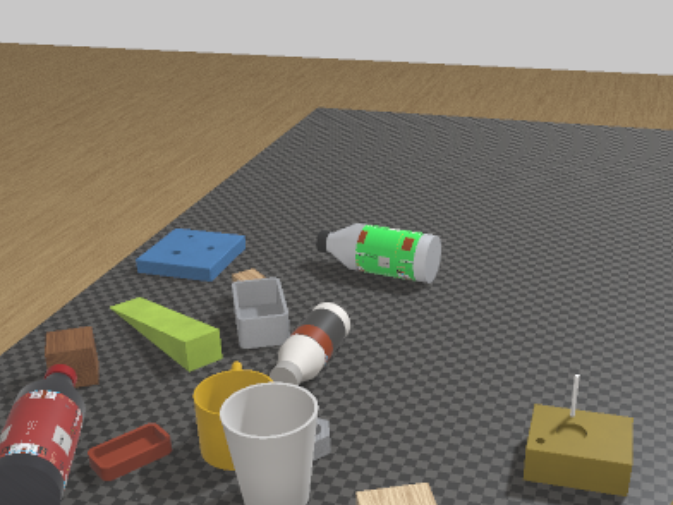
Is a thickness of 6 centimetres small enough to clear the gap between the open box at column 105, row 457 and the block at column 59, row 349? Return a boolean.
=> true
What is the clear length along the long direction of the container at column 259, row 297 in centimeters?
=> 9 centimetres
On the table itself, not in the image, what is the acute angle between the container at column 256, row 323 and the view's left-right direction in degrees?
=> 80 degrees
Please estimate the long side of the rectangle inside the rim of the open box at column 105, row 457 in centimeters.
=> 6 centimetres
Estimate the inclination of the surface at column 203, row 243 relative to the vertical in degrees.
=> 90 degrees
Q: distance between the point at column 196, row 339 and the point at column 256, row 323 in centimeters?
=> 7 centimetres
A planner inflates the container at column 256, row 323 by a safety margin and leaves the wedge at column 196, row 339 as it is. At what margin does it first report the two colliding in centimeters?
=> 3 centimetres
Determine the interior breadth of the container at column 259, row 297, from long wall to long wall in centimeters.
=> 5 centimetres
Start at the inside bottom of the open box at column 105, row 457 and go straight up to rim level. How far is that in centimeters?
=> 1 centimetre
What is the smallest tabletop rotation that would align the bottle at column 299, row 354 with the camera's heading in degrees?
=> 22 degrees
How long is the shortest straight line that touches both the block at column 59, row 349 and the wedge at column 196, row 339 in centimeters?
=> 6 centimetres
